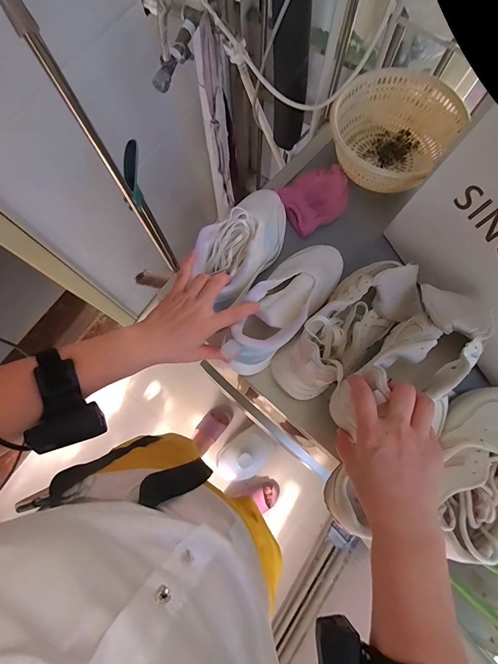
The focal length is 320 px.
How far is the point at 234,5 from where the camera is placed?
0.792 metres

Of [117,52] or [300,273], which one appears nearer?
[300,273]

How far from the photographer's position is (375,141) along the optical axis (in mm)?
599

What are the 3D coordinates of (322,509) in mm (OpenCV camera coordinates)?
(270, 647, 1152)

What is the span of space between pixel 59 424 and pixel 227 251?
1.015 ft

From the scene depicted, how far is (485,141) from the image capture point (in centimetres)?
36.8

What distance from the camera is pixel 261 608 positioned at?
298mm

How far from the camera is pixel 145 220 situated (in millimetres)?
692

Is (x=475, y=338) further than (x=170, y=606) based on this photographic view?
Yes

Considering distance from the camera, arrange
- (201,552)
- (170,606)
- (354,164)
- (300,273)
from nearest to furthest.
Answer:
1. (170,606)
2. (201,552)
3. (300,273)
4. (354,164)

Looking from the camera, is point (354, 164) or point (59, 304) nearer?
point (354, 164)

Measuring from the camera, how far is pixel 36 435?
1.026 feet

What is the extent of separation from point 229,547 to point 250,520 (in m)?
0.226

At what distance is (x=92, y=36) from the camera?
61.3cm

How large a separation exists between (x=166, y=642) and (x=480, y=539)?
392 mm

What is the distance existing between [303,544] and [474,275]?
1.094m

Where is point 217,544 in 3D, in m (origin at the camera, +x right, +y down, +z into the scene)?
(-0.031, 0.208, 0.309)

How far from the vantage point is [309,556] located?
3.631 feet

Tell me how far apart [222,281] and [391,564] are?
1.113 ft

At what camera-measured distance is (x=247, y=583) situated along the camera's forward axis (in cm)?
29.7

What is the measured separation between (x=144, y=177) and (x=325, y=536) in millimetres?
1354

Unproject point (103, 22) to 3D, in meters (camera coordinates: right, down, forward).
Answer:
(-0.278, -0.588, 0.600)

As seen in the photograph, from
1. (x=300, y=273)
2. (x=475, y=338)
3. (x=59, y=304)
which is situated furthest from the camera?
(x=59, y=304)
